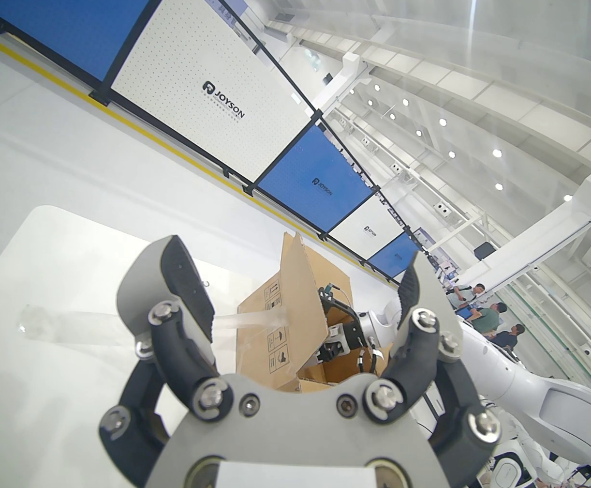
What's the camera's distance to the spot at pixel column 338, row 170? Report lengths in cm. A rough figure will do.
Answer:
Maybe 286 cm.
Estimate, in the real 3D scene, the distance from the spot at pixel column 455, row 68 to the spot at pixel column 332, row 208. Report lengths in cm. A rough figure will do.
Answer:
They're about 802 cm apart.
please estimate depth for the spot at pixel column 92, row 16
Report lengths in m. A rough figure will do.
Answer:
1.37 m, roughly.
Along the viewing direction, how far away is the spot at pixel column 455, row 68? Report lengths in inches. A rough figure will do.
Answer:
Around 278 in.
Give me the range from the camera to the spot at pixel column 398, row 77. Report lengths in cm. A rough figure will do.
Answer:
Estimated at 836 cm.
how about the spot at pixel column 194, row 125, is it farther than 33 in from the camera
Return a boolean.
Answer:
true
